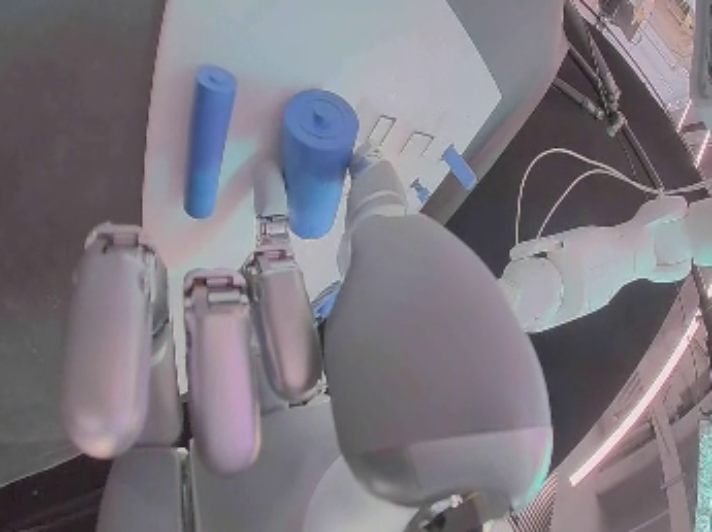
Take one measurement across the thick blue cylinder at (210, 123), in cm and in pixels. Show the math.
Actual span ≈ 4.8 cm
Edge pixels: (198, 218), (218, 68)
Span in the image = sqrt((218 - 198)^2 + (218 - 68)^2) = 151 px
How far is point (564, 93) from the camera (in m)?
0.54
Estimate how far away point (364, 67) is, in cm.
12.8
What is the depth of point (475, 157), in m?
0.44
